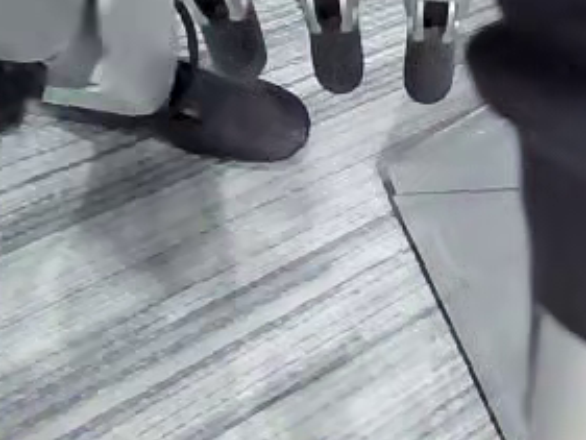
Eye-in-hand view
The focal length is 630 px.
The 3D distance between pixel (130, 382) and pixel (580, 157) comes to 52.9 cm.
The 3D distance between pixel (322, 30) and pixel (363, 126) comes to 41.9 cm.
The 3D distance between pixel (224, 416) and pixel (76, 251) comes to 17.7 cm.
